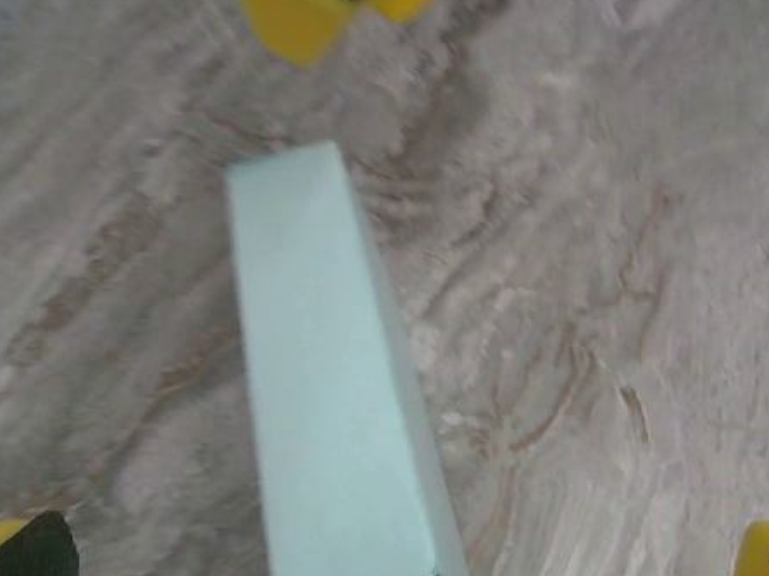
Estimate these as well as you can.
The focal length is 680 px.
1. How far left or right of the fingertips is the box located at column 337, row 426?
1.6 cm to the left
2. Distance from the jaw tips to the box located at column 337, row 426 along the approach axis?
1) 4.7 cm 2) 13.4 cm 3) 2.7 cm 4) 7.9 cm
4
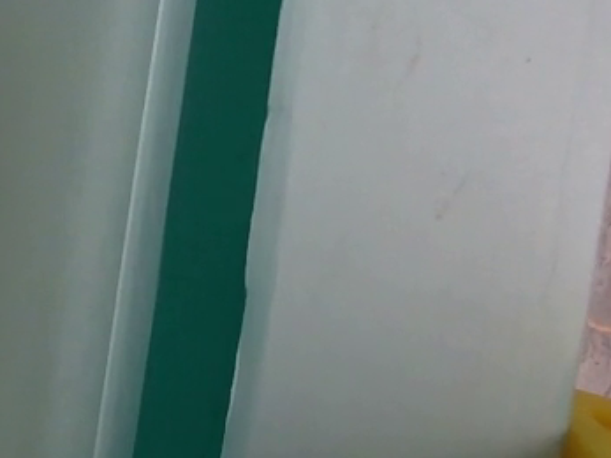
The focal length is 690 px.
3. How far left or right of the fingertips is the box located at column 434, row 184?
1.2 cm to the right
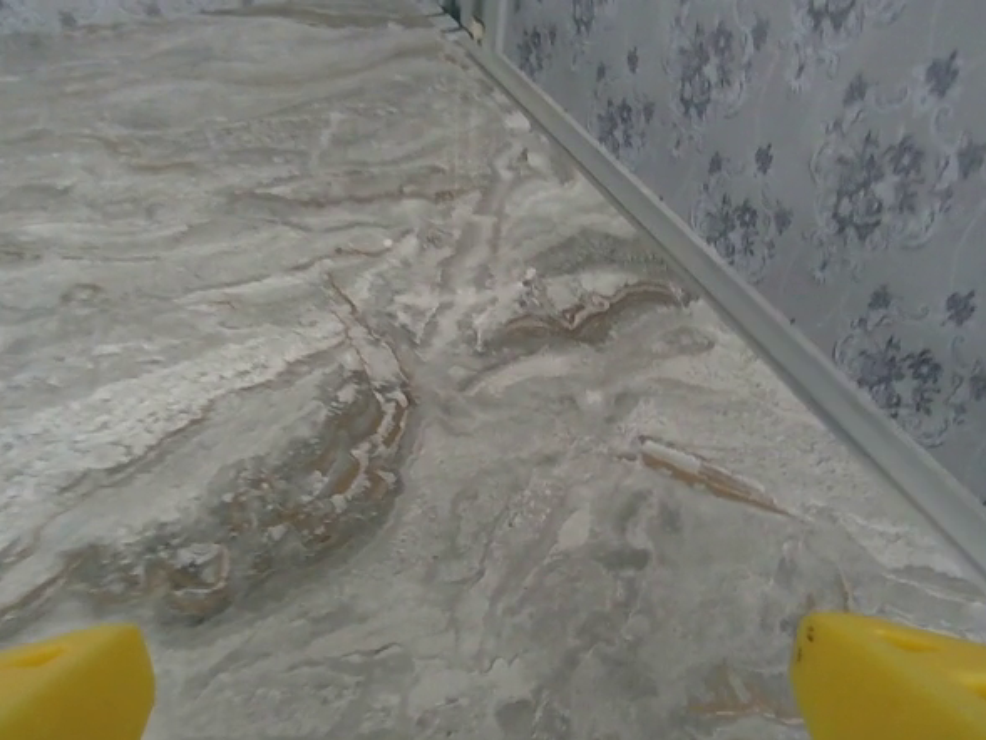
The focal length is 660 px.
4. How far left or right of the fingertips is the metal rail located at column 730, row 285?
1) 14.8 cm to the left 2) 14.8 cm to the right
2
